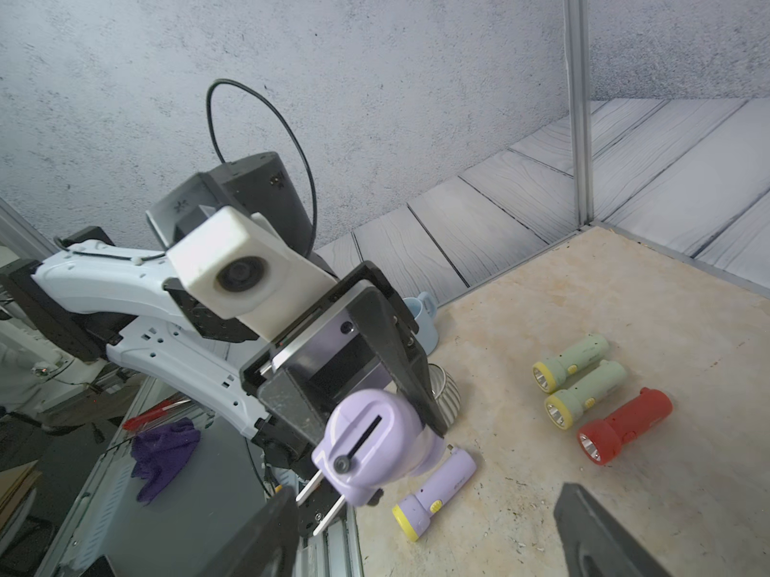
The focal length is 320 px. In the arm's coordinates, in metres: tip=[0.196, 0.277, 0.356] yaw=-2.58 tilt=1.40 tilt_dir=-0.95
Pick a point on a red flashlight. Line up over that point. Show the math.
Red flashlight: pixel (603, 435)
Going straight down, the gripper lands: below the picture
Gap right in the picture ≈ 0.118 m
Gap up in the picture ≈ 0.180 m
Picture right, in the arm's axes = (cos(yaw), sin(yaw)) = (cos(-2.58), sin(-2.58)) = (-0.846, -0.533)
Picture up, in the arm's axes = (-sin(yaw), cos(yaw)) = (0.533, -0.846)
Move = gap right * picture right + gap up * picture up = 0.118 * (-0.846, -0.533) + 0.180 * (0.533, -0.846) = (-0.004, -0.215) m
Target = tip + move = (0.196, 0.277) + (-0.004, -0.215) = (0.192, 0.062) m
Distance to move = sqrt((-0.004)^2 + (-0.215)^2) = 0.215 m
Lined up to begin with (within 0.02 m)? 0.215 >= 0.02, so no
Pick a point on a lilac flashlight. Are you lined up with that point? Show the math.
Lilac flashlight: pixel (423, 503)
Going straight down, the gripper lands: below the picture
Gap right in the picture ≈ -0.112 m
Gap up in the picture ≈ 0.140 m
Picture right, in the arm's axes = (cos(yaw), sin(yaw)) = (cos(-2.58), sin(-2.58)) = (-0.846, -0.533)
Picture up, in the arm's axes = (-sin(yaw), cos(yaw)) = (0.533, -0.846)
Move = gap right * picture right + gap up * picture up = -0.112 * (-0.846, -0.533) + 0.140 * (0.533, -0.846) = (0.169, -0.059) m
Target = tip + move = (0.196, 0.277) + (0.169, -0.059) = (0.365, 0.218) m
Distance to move = sqrt(0.169^2 + (-0.059)^2) = 0.179 m
Lined up (within 0.02 m)? 0.179 >= 0.02, so no
